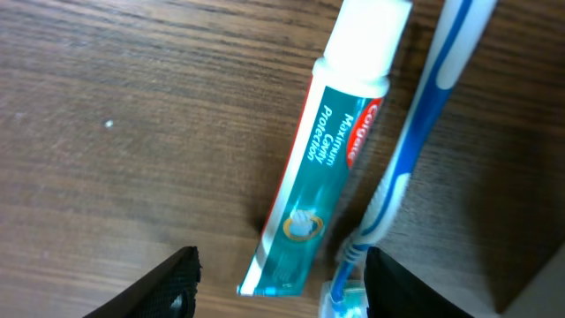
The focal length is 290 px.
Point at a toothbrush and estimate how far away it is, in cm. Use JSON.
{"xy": [465, 13], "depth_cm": 7.3}
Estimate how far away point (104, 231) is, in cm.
13.8
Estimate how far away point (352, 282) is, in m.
0.147
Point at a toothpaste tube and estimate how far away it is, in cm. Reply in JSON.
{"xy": [348, 89], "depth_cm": 7.3}
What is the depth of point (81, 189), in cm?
12.4
